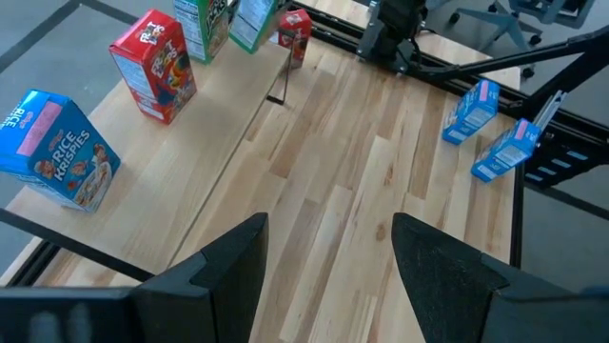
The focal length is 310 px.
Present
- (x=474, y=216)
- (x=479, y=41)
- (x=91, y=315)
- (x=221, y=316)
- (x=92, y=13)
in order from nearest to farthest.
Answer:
(x=91, y=315)
(x=221, y=316)
(x=474, y=216)
(x=92, y=13)
(x=479, y=41)

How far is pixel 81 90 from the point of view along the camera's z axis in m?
1.51

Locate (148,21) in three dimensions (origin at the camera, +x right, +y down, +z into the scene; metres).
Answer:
(-0.172, -0.166, 0.333)

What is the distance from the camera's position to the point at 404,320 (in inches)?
19.88

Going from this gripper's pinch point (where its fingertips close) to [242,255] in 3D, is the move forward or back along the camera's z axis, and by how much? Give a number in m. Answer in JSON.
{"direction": "back", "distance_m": 0.036}

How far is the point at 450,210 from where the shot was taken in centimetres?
60.6

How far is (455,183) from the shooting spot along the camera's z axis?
635 millimetres

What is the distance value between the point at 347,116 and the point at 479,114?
254 millimetres

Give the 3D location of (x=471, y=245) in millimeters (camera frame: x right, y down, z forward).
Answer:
(314, 135, 582)

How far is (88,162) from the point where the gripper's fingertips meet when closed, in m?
0.33

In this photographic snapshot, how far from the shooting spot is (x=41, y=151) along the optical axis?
0.27 meters

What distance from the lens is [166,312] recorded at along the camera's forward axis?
4.3cm

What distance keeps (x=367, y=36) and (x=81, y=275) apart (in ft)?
2.41

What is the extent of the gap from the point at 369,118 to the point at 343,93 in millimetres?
81

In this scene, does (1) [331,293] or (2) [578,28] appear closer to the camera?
(1) [331,293]

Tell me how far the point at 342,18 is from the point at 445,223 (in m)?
0.56

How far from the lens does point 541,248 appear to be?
1.56 m

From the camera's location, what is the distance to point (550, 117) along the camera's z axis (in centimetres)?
66.7

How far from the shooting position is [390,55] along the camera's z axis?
0.72m

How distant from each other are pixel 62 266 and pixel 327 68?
62.2 centimetres

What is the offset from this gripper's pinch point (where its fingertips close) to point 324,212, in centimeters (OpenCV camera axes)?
(2.4, 5.2, 45.4)

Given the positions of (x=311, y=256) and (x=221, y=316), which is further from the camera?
(x=311, y=256)

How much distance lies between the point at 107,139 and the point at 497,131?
2.547 ft

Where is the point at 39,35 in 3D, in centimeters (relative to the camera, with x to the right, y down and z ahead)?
(-139.8, -72.4, 159.9)

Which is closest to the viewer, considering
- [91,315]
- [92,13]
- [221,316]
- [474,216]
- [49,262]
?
[91,315]

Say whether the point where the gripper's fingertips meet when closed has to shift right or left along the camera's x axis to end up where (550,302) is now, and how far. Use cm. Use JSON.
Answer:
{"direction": "right", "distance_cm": 2.6}
